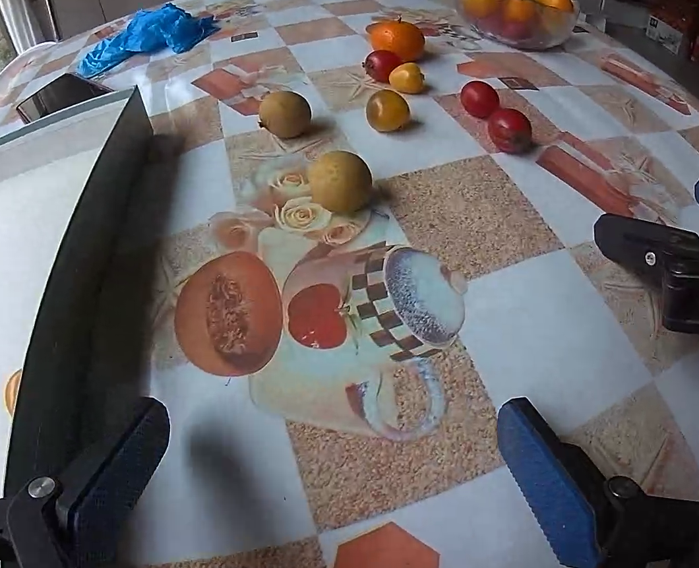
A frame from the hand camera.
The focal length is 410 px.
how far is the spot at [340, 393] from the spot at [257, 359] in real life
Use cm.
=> 3.1cm
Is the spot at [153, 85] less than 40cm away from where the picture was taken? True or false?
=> True
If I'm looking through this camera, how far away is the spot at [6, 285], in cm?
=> 15.3cm
